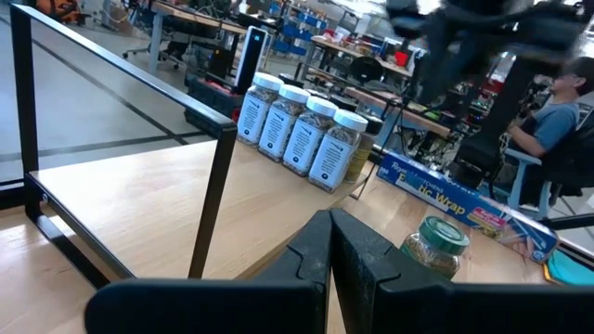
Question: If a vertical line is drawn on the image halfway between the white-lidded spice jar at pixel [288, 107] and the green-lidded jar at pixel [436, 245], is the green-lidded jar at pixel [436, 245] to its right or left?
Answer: Right.

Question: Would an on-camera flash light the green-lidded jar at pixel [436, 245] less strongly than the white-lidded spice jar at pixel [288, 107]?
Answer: No.

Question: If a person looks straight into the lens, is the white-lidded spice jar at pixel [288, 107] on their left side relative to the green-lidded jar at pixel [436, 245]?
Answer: No.

